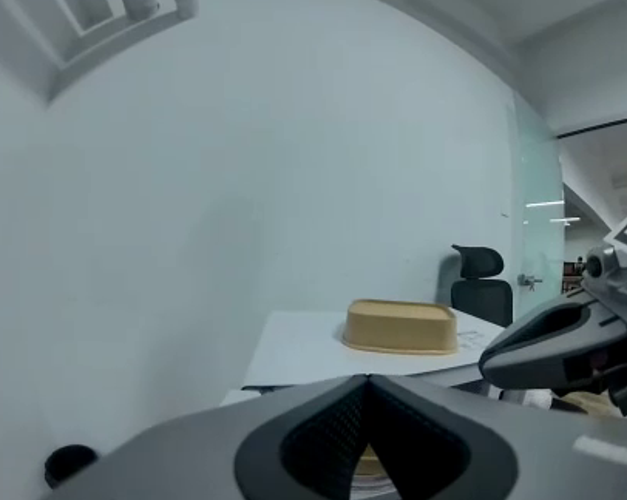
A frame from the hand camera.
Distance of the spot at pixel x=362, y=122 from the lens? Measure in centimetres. Roughly 90 centimetres from the viewpoint.
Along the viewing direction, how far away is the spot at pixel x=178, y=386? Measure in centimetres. Close to 73 centimetres.
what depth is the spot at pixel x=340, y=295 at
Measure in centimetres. 87 centimetres or so.
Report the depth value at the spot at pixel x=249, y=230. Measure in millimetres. Maybe 809 millimetres.
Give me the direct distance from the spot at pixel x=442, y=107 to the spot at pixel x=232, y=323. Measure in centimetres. ~139 centimetres
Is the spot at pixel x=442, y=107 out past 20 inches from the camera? yes
